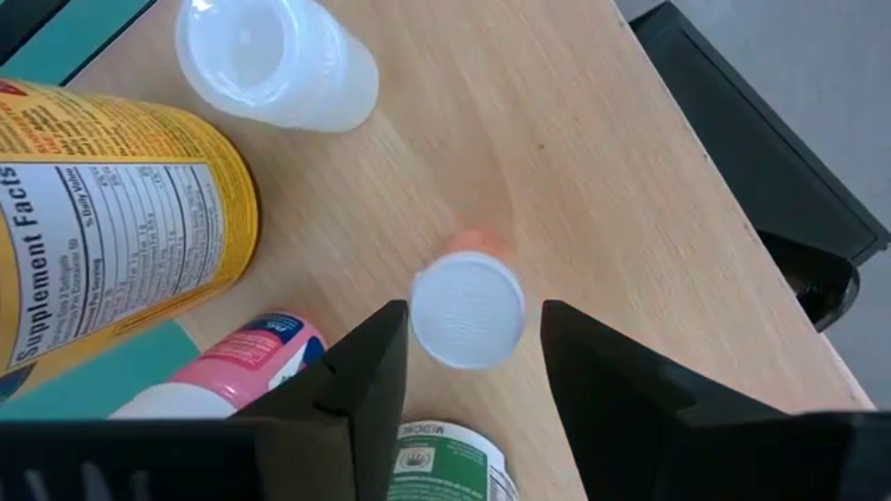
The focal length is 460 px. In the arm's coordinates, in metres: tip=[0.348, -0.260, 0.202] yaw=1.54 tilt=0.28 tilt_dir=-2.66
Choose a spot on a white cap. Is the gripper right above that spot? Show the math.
White cap: pixel (468, 305)
Spot straight below the gripper: (486, 327)
Gap right in the image ≈ -0.003 m
Gap up in the image ≈ 0.009 m
Image right, in the arm's axes = (cos(yaw), sin(yaw)) = (cos(1.54), sin(1.54)) = (0.031, 1.000)
Image up, in the arm's axes = (-sin(yaw), cos(yaw)) = (-1.000, 0.031)
Move = gap right * image right + gap up * image up = -0.003 * (0.031, 1.000) + 0.009 * (-1.000, 0.031) = (-0.009, -0.003) m
Target = tip + move = (0.348, -0.260) + (-0.009, -0.003) = (0.339, -0.263) m
Distance to move = sqrt((-0.009)^2 + (-0.003)^2) = 0.009 m
Lined up (within 0.02 m)? 0.009 < 0.02, so yes
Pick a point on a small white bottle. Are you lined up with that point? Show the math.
Small white bottle: pixel (276, 64)
Spot straight below the gripper: (486, 327)
Gap right in the image ≈ -0.046 m
Gap up in the image ≈ 0.060 m
Image right, in the arm's axes = (cos(yaw), sin(yaw)) = (cos(1.54), sin(1.54)) = (0.031, 1.000)
Image up, in the arm's axes = (-sin(yaw), cos(yaw)) = (-1.000, 0.031)
Move = gap right * image right + gap up * image up = -0.046 * (0.031, 1.000) + 0.060 * (-1.000, 0.031) = (-0.061, -0.044) m
Target = tip + move = (0.348, -0.260) + (-0.061, -0.044) = (0.287, -0.304) m
Distance to move = sqrt((-0.061)^2 + (-0.044)^2) = 0.075 m
Lined up (within 0.02 m)? 0.075 >= 0.02, so no
